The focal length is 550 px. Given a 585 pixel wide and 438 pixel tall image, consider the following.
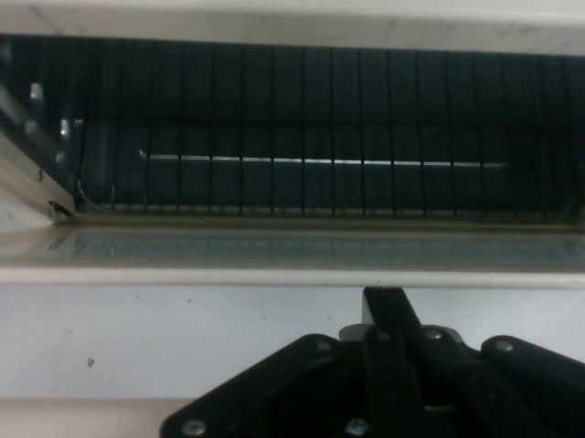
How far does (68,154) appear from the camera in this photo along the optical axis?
1.265 ft

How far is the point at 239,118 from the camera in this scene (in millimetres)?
444

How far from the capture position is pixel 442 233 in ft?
1.388

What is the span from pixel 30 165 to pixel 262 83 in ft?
0.645

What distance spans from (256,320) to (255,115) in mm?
164

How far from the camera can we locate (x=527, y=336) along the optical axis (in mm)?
445

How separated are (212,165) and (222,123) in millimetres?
36

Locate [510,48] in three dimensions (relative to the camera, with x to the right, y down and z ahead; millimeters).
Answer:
(64, -50, 163)

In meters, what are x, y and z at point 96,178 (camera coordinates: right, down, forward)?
(-0.145, -0.030, 0.411)

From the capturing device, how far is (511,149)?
17.84 inches

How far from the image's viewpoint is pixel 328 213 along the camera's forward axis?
434 mm

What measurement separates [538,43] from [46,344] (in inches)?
15.34

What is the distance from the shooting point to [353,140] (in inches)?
17.68

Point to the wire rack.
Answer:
(310, 138)

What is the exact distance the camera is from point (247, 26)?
0.500 feet
